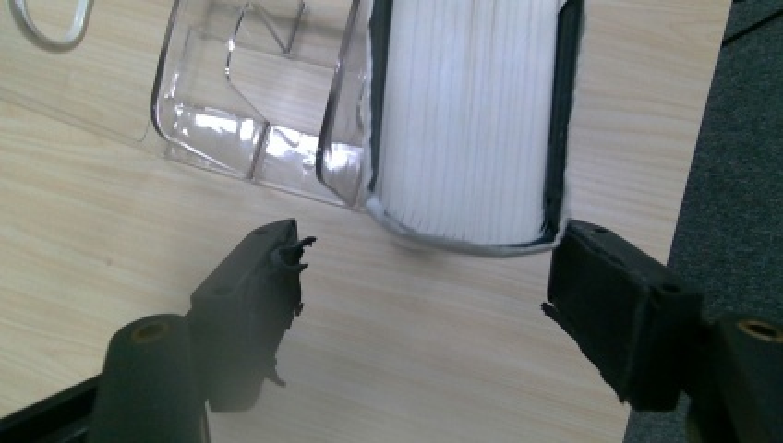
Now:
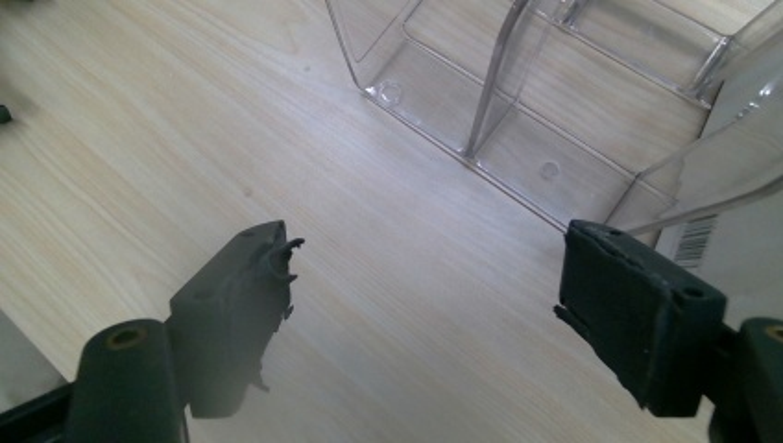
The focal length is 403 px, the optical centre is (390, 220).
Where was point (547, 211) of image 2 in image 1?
[318, 194]
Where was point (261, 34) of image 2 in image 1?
[69, 138]
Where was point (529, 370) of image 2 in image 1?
[342, 306]
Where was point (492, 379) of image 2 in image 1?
[321, 322]
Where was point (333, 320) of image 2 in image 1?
hidden
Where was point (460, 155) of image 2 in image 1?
[247, 178]
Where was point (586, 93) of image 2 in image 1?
[318, 99]
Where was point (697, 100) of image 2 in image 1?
hidden
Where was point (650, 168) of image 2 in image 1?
hidden
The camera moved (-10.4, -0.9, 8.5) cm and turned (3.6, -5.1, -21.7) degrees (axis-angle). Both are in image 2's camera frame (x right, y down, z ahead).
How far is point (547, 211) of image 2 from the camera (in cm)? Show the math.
Match in image 1: (318, 194)
Lens distortion: small
Without the rotation = (318, 194) rotated by (-3.6, 5.1, 21.7) degrees = (364, 201)
Shift in x = 364 - 547 = -183 px
Pixels from centre = 364 - 390 = -26 px
Depth = (focal length * move right - pixels from centre * move ahead) / shift = (403 * (-10.4) - (-26) * 8.5) / (-183) = (-4191.2 - (-221)) / (-183) = -3970.2 / (-183) = 21.7 cm
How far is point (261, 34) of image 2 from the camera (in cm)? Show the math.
Match in image 1: (69, 138)
Lens distortion: small
Without the rotation = (69, 138) rotated by (-3.6, 5.1, 21.7) degrees = (172, 70)
Shift in x = 172 - 261 = -89 px
Pixels from centre = 172 - 390 = -218 px
Depth = (focal length * move right - pixels from centre * move ahead) / shift = (403 * (-10.4) - (-218) * 8.5) / (-89) = (-4191.2 - (-1853)) / (-89) = -2338.2 / (-89) = 26.3 cm
